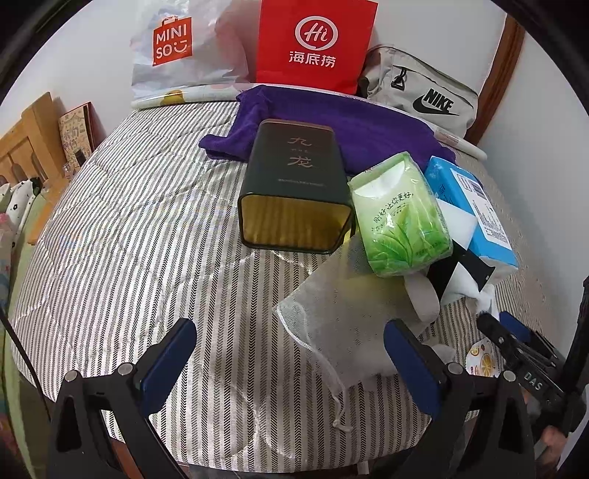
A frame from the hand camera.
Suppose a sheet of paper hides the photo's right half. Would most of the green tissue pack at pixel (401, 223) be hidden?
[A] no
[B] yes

[B] yes

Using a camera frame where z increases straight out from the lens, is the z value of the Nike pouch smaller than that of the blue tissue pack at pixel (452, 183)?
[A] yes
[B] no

[B] no

